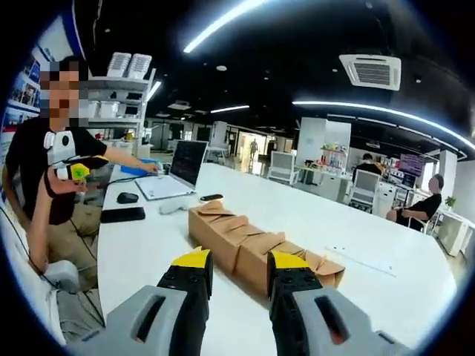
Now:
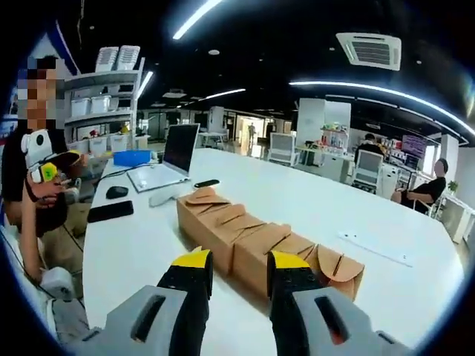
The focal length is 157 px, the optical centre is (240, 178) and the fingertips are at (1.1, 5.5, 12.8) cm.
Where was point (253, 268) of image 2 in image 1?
[256, 268]
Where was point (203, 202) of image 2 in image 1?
[213, 213]
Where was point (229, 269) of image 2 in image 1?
[233, 268]
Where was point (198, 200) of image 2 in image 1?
[209, 211]
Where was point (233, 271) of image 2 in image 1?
[236, 270]
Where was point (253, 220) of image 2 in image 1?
[254, 229]
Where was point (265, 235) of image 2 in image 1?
[264, 241]
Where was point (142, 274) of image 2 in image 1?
[152, 274]
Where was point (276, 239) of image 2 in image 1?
[273, 244]
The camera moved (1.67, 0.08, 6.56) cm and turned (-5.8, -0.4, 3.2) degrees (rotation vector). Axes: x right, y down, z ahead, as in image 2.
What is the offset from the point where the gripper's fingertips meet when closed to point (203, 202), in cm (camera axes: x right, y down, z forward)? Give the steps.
Same point in image 1: (213, 213)
Lens distortion: small
Corrected for the turn = (213, 213) rotated by (5.8, 0.4, -3.2) degrees = (216, 198)
Disparity in x = 216 - 203 = 13 px
Pixels from centre = 216 - 240 = -24 px
Depth = (focal length × move right - pixels from centre × move ahead) / disparity = (157 × 1.67 - (-24) × 6.56) / 13 = (262.19 - (-157.44)) / 13 = 419.63 / 13 = 32.3 cm
Right of the camera ≈ -7.7 cm
Down from the camera ≈ 5.1 cm
From the fingertips = (right, down, depth) - fingertips = (-7.7, 5.1, 32.3) - (1.1, 5.5, 12.8) = (-8.8, -0.4, 19.5) cm
Would the fingertips close on that exact spot? no
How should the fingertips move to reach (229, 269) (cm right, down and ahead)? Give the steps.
Same point in image 1: (233, 268)
Lens distortion: too large to triangulate
Estimated depth ≈ 23.2 cm
Right of the camera ≈ -1.8 cm
Down from the camera ≈ 15.3 cm
From the fingertips = (right, down, depth) - fingertips = (-1.8, 15.3, 23.2) - (1.1, 5.5, 12.8) = (-2.9, 9.8, 10.4) cm
Would the fingertips close on that exact spot? no
